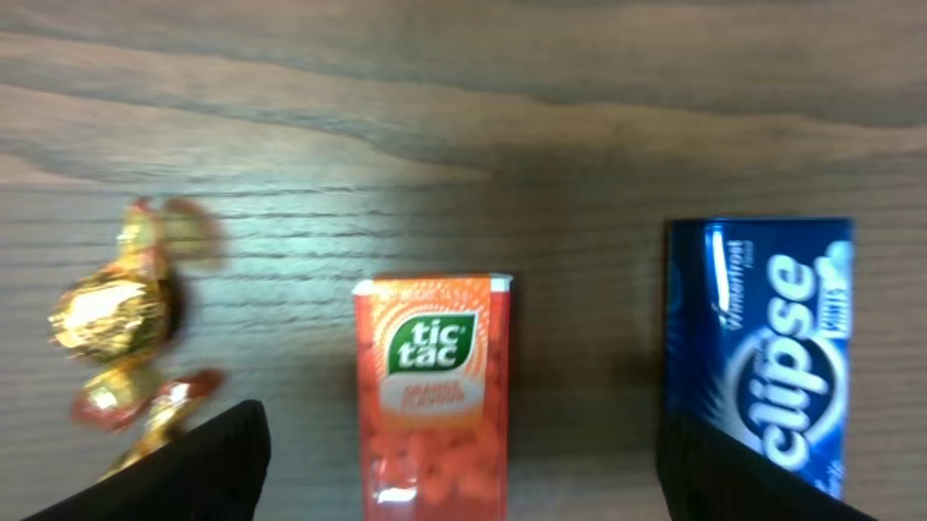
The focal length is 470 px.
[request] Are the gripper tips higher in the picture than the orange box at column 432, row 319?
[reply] no
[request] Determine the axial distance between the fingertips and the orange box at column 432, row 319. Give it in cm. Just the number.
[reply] 1.8
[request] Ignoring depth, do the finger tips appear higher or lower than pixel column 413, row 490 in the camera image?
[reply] higher
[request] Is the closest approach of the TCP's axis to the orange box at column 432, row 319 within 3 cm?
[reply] yes
